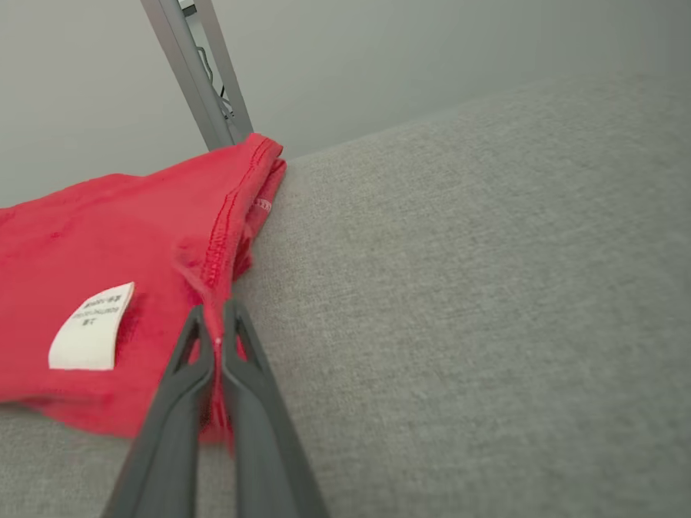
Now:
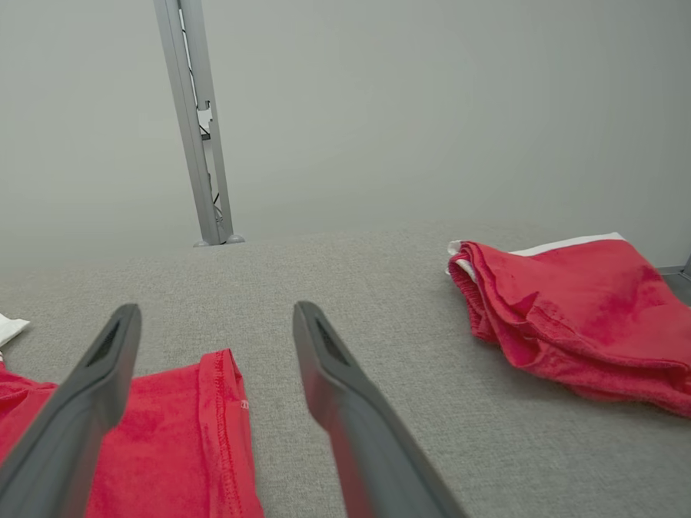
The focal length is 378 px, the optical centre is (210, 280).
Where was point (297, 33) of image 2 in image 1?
out of view
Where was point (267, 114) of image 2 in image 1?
out of view
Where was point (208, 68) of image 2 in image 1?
out of view
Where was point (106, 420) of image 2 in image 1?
on the gripper
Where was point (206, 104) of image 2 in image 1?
out of view
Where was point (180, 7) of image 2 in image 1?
out of view
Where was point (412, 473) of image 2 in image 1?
on the gripper
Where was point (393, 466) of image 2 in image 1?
on the gripper
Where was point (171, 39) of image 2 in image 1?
out of view
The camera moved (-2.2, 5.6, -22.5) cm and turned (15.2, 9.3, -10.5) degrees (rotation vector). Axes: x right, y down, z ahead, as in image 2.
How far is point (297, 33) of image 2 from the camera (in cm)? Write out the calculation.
Match in image 1: out of view, so can't triangulate
Depth by eye ~ 60.3 cm
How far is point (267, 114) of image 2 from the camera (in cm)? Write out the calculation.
Match in image 1: out of view, so can't triangulate
Depth by eye ~ 67.1 cm
